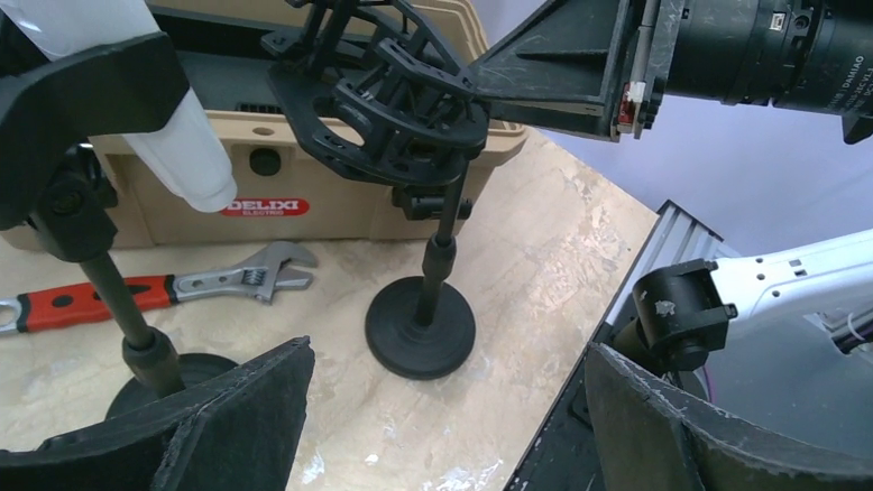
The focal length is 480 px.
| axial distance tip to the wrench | 6 inches |
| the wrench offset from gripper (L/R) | 13 inches to the left |
